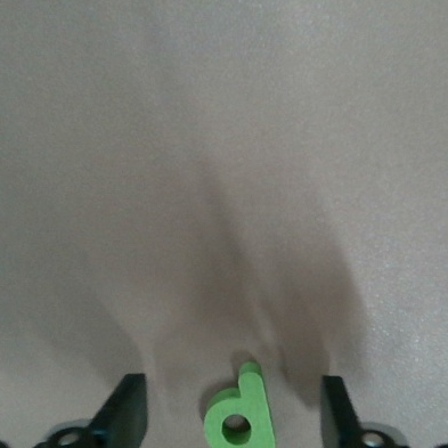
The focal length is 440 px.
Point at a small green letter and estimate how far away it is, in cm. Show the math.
Position in the image: (245, 400)
Edge pixels: (205, 418), (268, 406)
Size in pixels = √((268 - 205)² + (418 - 406)²) = 64 px
Real size ≈ 2.2 cm
Depth = focal length × real size / size in pixels = 440 × 2.2 / 64 = 15.1 cm
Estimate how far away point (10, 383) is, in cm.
16.0
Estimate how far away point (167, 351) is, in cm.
15.6
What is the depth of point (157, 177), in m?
0.145
